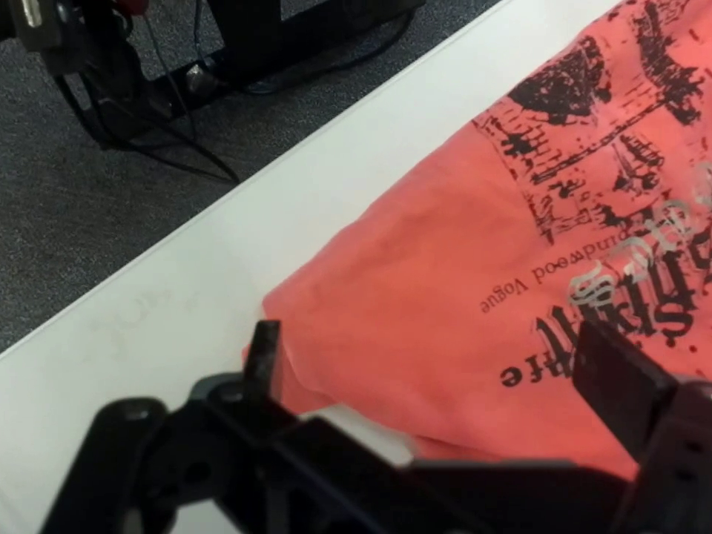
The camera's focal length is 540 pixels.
### closer one? the surface at x=696, y=316 / the surface at x=34, y=190
1) the surface at x=696, y=316
2) the surface at x=34, y=190
1) the surface at x=696, y=316

### How far does the camera sit from the surface at x=490, y=264?
1) 28.7 cm
2) 17.1 cm
3) 80.5 cm
4) 48.1 cm
1) 28.7 cm

### Judging from the image, how far is the surface at x=538, y=121 from the surface at x=34, y=190?
1) 216.7 cm
2) 99.9 cm
2) 99.9 cm

